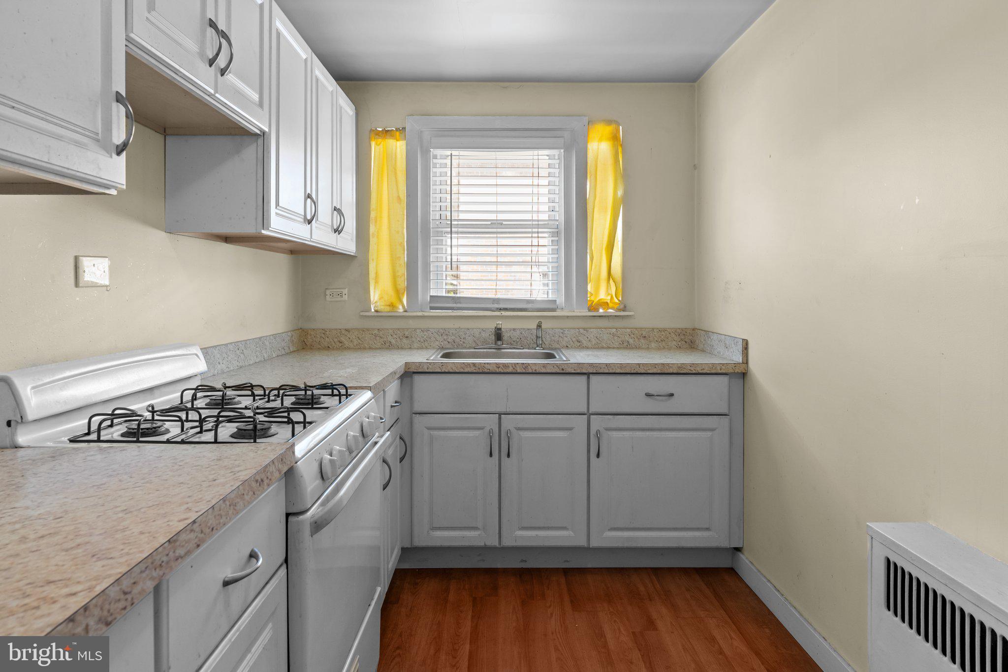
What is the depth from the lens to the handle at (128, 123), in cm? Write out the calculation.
Edges: (120, 92), (120, 156)
Real size across the view ≈ 12.1 cm
Size in the image = 156 - 92 = 64 px
Focal length ≈ 620 px
Distance = focal length · real size / size in the image = 620 · 12.1 / 64 = 117.2 cm
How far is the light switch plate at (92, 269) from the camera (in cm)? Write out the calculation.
Edges: (75, 271), (109, 271)
Real size across the view ≈ 8.8 cm
Size in the image = 109 - 75 = 34 px
Distance = focal length · real size / size in the image = 620 · 8.8 / 34 = 160.5 cm
